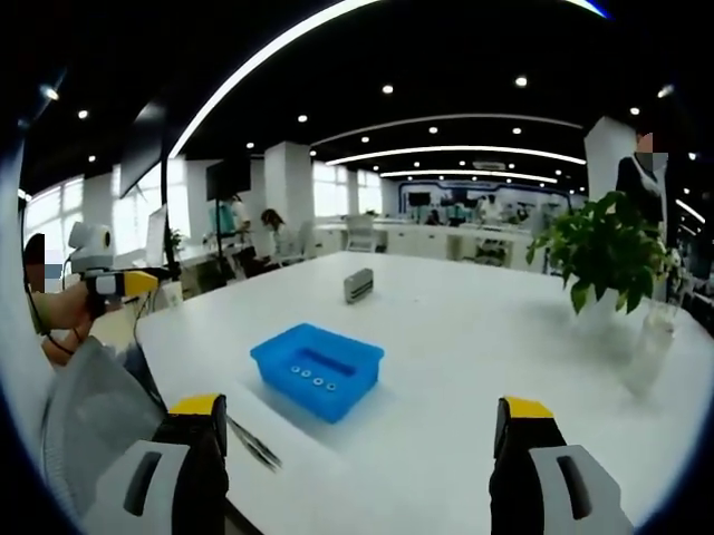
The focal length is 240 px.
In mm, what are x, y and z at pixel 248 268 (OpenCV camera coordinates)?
(-1209, -209, 2357)

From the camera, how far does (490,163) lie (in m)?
4.30

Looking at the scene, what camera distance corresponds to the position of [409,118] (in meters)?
3.07

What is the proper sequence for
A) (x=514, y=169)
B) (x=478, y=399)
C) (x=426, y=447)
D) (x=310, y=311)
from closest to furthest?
(x=426, y=447)
(x=478, y=399)
(x=310, y=311)
(x=514, y=169)

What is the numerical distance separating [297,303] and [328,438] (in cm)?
44.5

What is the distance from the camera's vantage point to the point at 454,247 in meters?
2.93

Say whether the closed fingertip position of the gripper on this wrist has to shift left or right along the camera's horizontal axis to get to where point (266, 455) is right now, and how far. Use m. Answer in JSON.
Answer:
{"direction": "left", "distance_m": 0.108}

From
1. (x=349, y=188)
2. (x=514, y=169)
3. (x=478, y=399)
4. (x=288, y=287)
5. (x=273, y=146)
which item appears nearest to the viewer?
(x=478, y=399)

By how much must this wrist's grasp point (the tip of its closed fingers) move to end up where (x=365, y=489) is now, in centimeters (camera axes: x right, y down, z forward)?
(0.1, 13.4, 4.0)

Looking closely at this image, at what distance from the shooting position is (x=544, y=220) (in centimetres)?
233.8

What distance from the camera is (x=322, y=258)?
1233 mm

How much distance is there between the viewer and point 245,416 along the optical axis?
25.4 centimetres

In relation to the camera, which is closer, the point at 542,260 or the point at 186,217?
the point at 542,260

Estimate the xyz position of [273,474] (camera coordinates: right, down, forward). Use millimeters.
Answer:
(-89, 195, 176)

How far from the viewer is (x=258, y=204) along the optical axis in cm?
438.5

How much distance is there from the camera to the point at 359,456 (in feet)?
0.68

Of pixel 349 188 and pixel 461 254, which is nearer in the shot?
pixel 461 254

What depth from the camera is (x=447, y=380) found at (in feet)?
1.05

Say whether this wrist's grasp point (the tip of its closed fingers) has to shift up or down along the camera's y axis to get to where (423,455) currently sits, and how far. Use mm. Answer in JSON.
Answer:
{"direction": "down", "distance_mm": 120}

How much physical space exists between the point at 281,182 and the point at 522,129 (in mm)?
4476

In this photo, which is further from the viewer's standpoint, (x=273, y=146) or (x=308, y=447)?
(x=273, y=146)

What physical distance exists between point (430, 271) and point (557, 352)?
626mm

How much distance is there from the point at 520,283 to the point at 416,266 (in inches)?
17.37

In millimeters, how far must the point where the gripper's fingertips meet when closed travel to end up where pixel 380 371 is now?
239

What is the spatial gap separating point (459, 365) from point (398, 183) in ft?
20.56

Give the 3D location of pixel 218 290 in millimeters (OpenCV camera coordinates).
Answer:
(-527, 11, 767)

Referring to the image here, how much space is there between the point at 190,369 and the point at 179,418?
0.37 m
